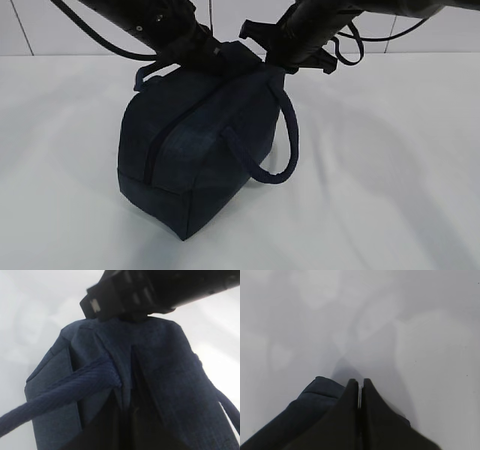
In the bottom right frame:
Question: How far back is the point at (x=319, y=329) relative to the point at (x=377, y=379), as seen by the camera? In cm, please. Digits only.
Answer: 4.6

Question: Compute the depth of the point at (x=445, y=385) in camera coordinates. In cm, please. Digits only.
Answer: 21.1

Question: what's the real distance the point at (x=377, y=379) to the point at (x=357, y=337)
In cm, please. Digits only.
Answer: 6.6

